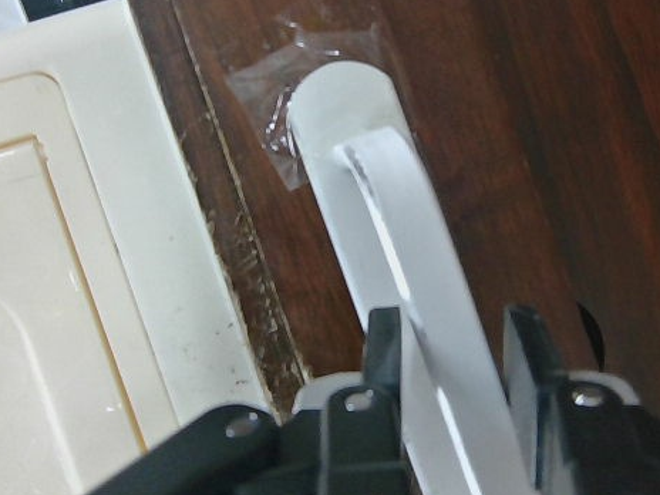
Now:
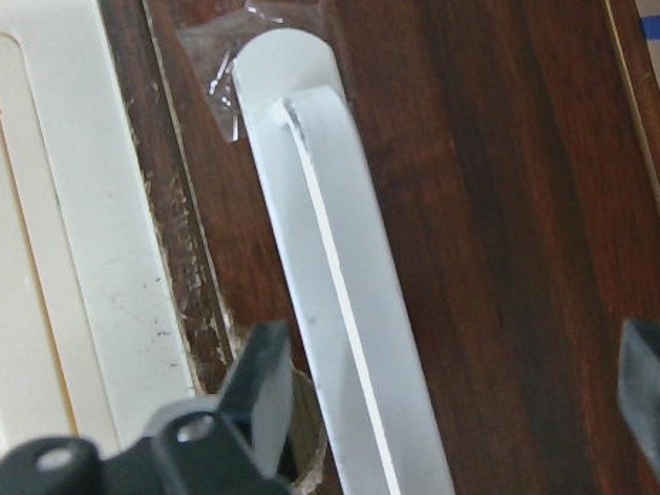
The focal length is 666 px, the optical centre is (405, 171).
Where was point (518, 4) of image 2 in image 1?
out of view
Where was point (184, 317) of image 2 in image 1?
[263, 365]
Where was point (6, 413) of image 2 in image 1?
[87, 480]
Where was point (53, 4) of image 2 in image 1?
[89, 36]
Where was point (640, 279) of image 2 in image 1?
out of view
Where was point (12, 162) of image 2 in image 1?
[64, 213]
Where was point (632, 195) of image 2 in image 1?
out of view
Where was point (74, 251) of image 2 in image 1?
[140, 302]
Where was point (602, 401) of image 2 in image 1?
out of view
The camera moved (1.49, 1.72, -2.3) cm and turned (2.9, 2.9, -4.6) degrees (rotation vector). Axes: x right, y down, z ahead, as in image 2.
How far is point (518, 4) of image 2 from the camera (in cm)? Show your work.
Same point in image 1: out of view, so can't triangulate
Depth ~ 26.7 cm
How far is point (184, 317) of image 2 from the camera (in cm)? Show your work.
Same point in image 1: (263, 365)
Lens distortion: small
With the camera's turn undone = (263, 365) rotated by (-2.9, -2.9, 4.6) degrees = (208, 391)
Disparity in y = 391 - 317 = 74 px
Pixels from centre = 391 - 171 = 220 px
Depth = (focal length * move down - pixels from centre * move ahead) / disparity = (666 * 1.72 - 220 * (-2.3)) / 74 = (1145.52 - (-506)) / 74 = 1651.52 / 74 = 22.3 cm
